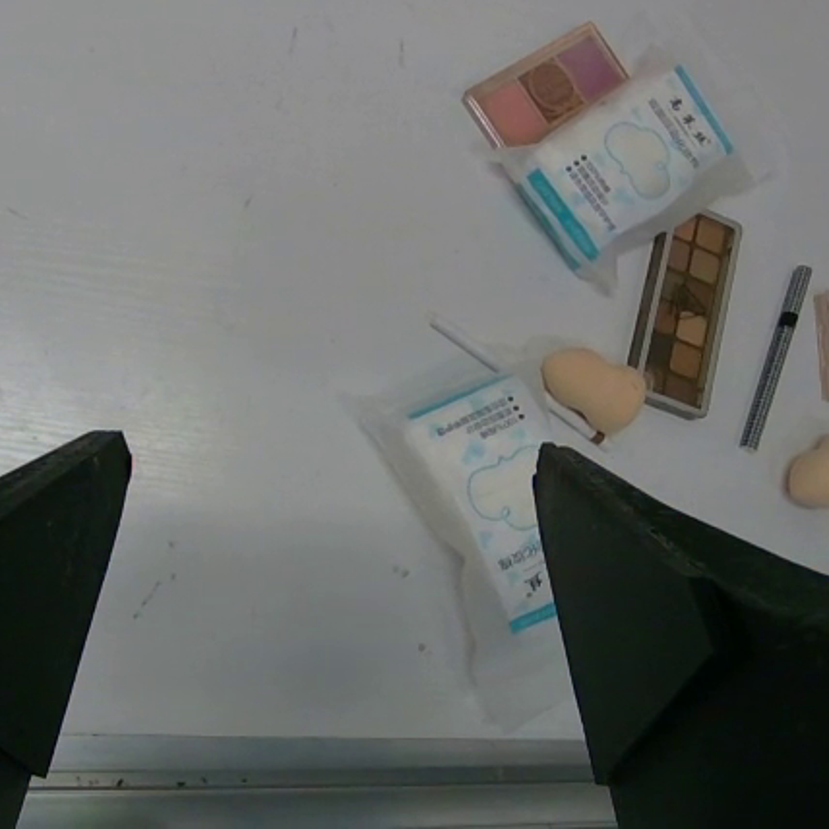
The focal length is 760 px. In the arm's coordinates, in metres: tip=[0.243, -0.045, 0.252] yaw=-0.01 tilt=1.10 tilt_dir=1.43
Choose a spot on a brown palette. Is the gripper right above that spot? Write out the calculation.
Brown palette: at (680, 316)
Where the gripper would land: (222, 498)
Offset right in the picture: about 0.268 m
Offset up in the picture: about 0.112 m
Picture right, in the arm's axes = (cos(yaw), sin(yaw)) = (cos(-0.01), sin(-0.01)) = (1.000, -0.010)
Picture up, in the arm's axes = (-sin(yaw), cos(yaw)) = (0.010, 1.000)
Move = offset right * picture right + offset up * picture up = 0.268 * (1.000, -0.010) + 0.112 * (0.010, 1.000) = (0.269, 0.109) m
New position = tip + move = (0.243, -0.045) + (0.269, 0.109) = (0.512, 0.064) m
Length of the move = sqrt(0.269^2 + 0.109^2) = 0.290 m
Lined up (within 0.02 m)? 0.290 >= 0.02, so no
